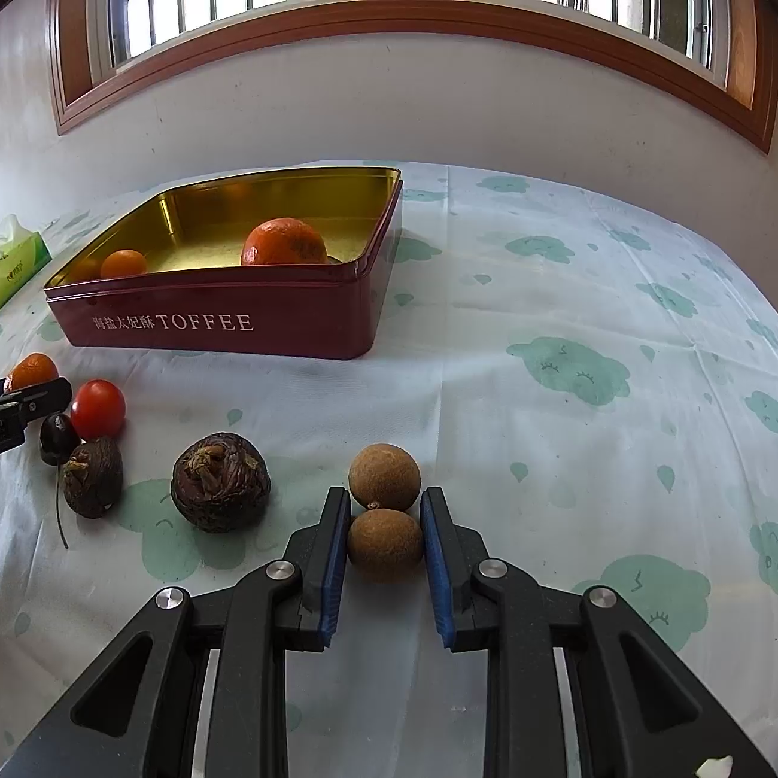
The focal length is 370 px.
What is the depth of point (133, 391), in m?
0.17
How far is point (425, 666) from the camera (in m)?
0.09
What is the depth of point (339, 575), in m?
0.09
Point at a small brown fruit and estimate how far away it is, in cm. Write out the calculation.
Position in the image: (384, 474)
Opposite edges: (348, 475), (420, 478)
Size in pixels = √((420 − 348)² + (478 − 475)²) = 72 px
Physical size ≈ 2.3 cm
Distance from the camera = focal length × physical size / size in pixels = 370 × 2.3 / 72 = 11.8 cm
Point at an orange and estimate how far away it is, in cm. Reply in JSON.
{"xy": [281, 241], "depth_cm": 14.7}
